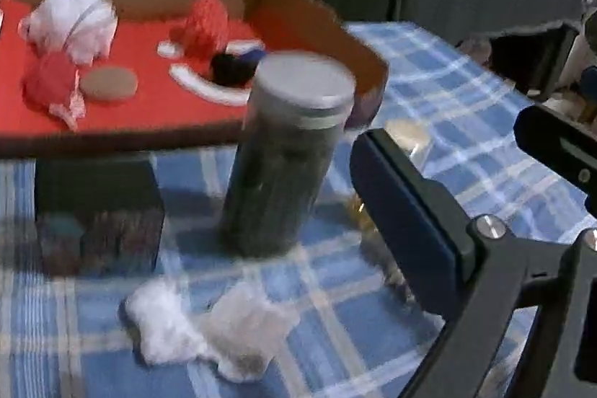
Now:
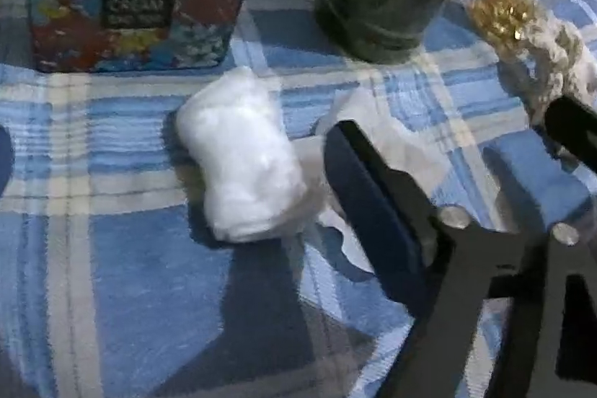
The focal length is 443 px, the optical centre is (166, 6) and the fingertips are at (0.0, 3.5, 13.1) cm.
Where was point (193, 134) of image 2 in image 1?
[134, 313]
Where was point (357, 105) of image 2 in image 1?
[237, 290]
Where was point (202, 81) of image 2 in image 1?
[141, 281]
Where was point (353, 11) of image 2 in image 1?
[241, 229]
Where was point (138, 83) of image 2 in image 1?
[104, 283]
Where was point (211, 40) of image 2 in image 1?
[144, 260]
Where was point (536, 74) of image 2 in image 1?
[389, 251]
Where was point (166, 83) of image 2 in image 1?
[120, 283]
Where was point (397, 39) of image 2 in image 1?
[274, 244]
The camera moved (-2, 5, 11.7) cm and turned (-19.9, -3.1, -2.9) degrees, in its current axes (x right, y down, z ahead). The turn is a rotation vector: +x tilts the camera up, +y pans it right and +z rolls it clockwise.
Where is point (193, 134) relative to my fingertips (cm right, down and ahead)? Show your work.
Same point in image 1: (134, 313)
Lens distortion: too large to triangulate
Estimated depth: about 12.4 cm
Right of the camera = (x - centre x) * depth / focal length = (193 - 166) * 12.4 / 443 = 0.8 cm
Down from the camera = (y - centre y) * depth / focal length = (134 - 6) * 12.4 / 443 = 3.6 cm
From the fingertips = (right, down, depth) - fingertips = (0.8, 3.6, 12.4) - (0.0, 3.5, 13.1) = (0.8, 0.1, -0.7) cm
Between the fingers? yes
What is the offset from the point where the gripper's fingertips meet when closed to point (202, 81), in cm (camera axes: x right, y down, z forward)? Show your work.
Same point in image 1: (141, 281)
Lens distortion: too large to triangulate
Estimated depth: about 15.4 cm
Right of the camera = (x - centre x) * depth / focal length = (202 - 166) * 15.4 / 443 = 1.3 cm
Down from the camera = (y - centre y) * depth / focal length = (81 - 6) * 15.4 / 443 = 2.6 cm
From the fingertips = (right, down, depth) - fingertips = (1.3, 2.6, 15.4) - (0.0, 3.5, 13.1) = (1.3, -0.9, 2.3) cm
Between the fingers? no
